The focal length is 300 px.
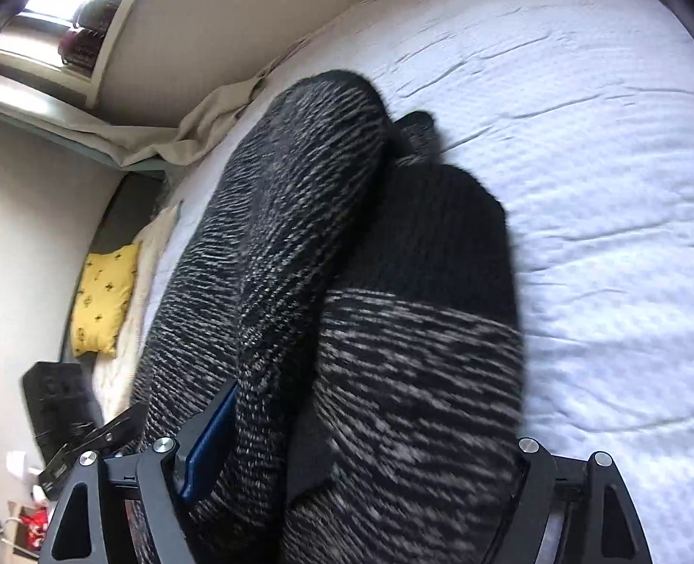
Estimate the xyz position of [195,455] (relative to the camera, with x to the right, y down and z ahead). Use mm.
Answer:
(-43, 48, 64)

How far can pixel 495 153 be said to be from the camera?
0.433 feet

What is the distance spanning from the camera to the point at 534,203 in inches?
4.31

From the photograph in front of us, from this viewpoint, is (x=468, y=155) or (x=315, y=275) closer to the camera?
(x=315, y=275)

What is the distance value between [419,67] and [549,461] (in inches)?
11.26

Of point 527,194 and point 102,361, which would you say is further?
point 102,361

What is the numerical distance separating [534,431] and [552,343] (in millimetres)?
33

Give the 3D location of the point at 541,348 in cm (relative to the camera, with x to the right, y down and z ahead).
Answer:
(7.3, 2.3, 9.1)

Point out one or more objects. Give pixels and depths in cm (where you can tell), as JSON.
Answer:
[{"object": "sweater", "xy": [396, 363]}, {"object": "yellow pillow", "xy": [104, 296], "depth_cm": 65.3}]

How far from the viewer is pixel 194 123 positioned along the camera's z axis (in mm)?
666

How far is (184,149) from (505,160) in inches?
32.94

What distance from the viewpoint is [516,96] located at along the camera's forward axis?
0.428 feet

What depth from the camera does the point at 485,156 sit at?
135 mm

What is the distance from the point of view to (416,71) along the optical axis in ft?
0.684

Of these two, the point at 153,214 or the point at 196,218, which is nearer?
the point at 196,218

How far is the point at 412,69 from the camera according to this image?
0.214m

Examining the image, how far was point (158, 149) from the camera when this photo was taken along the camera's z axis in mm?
684

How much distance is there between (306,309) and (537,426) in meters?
0.092
